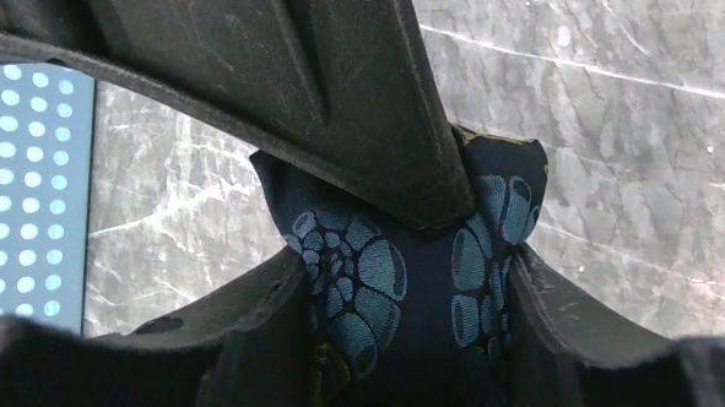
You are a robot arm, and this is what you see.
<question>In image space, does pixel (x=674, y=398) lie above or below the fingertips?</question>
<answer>below</answer>
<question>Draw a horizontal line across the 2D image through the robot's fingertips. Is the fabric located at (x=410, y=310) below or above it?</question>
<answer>below</answer>
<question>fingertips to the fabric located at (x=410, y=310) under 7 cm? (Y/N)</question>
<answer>Y</answer>
